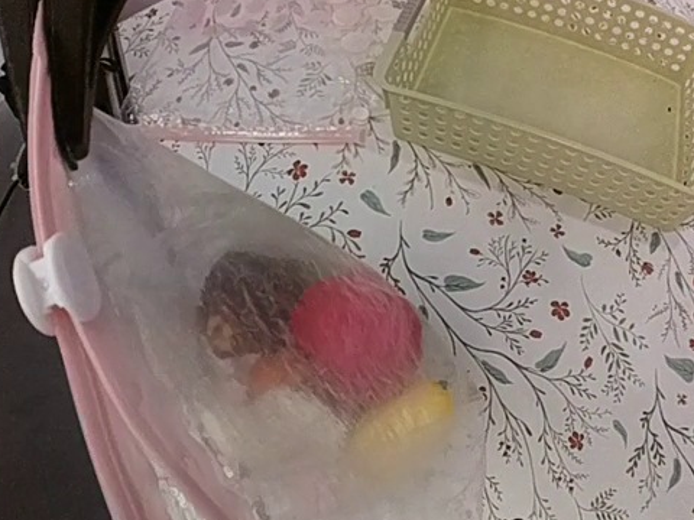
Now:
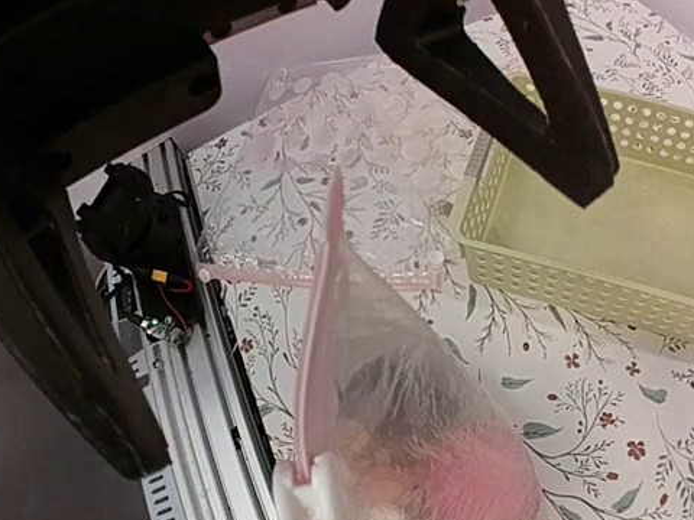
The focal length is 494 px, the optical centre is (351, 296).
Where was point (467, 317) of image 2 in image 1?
[390, 171]
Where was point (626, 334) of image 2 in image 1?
[551, 197]
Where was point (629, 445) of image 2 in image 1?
[553, 305]
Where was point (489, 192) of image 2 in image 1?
[418, 54]
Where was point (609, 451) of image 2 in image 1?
[532, 309]
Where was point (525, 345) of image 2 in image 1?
[448, 200]
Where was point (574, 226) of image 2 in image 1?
[505, 92]
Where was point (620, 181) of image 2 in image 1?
[554, 58]
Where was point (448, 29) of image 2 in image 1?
moved
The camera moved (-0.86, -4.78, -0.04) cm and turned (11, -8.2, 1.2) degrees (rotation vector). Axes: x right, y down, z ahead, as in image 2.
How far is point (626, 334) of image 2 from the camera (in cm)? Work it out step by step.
Match in image 1: (551, 197)
Lens distortion: too large to triangulate
Depth by eye ~ 37.9 cm
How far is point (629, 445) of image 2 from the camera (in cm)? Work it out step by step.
Match in image 1: (553, 305)
Lens distortion: too large to triangulate
Depth by eye ~ 33.9 cm
